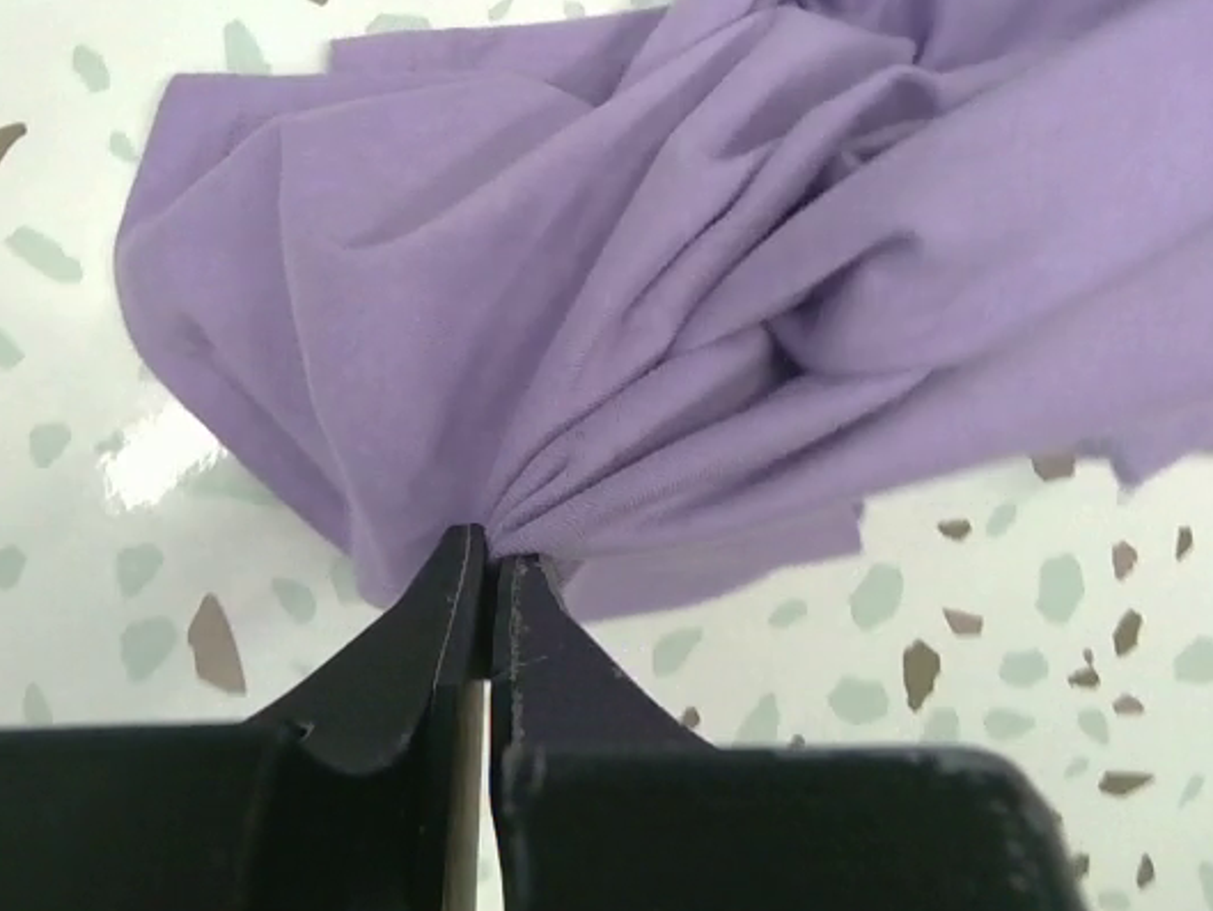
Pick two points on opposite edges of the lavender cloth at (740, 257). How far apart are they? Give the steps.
Real size ≈ 14.9 cm
Edges: (672, 6), (822, 555)
Apparent size = √((822 − 672)² + (555 − 6)²) = 569 px
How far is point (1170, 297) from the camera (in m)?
0.178
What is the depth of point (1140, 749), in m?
0.272
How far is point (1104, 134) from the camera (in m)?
0.167
